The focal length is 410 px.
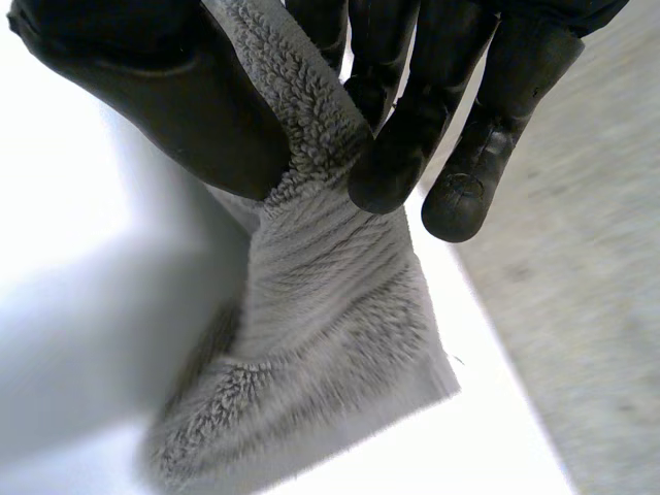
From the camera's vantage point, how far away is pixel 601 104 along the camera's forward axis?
510 millimetres

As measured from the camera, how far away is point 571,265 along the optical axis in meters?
0.531

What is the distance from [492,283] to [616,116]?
0.862 feet

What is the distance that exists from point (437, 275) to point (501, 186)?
0.172 m

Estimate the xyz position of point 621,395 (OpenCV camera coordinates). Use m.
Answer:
(0.366, 0.188, 0.499)

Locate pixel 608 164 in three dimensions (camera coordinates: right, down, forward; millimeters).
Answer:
(355, -100, 506)

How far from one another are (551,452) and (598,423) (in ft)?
0.230

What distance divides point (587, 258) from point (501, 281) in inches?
4.35

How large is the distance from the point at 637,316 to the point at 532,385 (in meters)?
0.158

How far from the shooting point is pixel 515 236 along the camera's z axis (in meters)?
0.572

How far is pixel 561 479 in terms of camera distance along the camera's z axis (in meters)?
0.511

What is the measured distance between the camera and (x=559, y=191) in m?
0.539

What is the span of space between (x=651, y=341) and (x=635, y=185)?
19.0 centimetres

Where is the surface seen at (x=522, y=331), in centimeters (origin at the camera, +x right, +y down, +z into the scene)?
(27.4, 12.2, 56.6)

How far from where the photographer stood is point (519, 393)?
0.546 meters

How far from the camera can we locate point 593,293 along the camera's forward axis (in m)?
0.516

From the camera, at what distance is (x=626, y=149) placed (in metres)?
0.495

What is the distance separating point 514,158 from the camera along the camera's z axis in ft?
1.878
